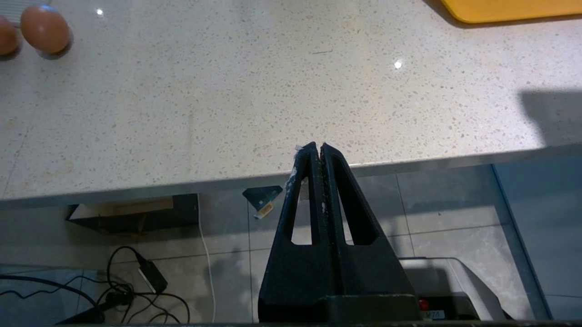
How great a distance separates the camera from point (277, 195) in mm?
1137

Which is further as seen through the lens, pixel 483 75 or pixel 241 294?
pixel 241 294

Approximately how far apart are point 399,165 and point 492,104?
136mm

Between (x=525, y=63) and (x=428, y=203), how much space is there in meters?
0.84

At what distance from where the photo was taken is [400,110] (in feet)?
1.08

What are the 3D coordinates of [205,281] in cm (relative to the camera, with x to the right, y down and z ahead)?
(-30.0, 39.8, 102.4)

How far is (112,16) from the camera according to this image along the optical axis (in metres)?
0.38

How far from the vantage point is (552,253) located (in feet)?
2.86

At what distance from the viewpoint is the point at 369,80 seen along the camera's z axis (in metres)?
0.34

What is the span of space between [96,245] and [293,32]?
1.01 metres

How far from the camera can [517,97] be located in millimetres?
336

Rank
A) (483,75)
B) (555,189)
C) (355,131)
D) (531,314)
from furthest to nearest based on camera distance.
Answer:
(531,314) → (555,189) → (483,75) → (355,131)

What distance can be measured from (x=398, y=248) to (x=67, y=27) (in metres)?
1.07

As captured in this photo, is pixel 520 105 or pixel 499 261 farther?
pixel 499 261

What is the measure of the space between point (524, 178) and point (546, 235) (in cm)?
18.5

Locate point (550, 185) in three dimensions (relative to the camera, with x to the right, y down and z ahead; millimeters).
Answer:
(763, 54, 861)

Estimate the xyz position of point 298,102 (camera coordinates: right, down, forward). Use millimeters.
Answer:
(8, -72, 332)

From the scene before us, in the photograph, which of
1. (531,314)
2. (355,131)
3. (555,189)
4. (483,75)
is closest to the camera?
(355,131)

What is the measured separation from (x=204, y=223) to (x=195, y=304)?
27.8cm

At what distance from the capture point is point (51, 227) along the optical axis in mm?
820

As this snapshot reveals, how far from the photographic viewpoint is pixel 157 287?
0.99 meters

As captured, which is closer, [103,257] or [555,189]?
[555,189]

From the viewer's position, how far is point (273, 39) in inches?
14.38
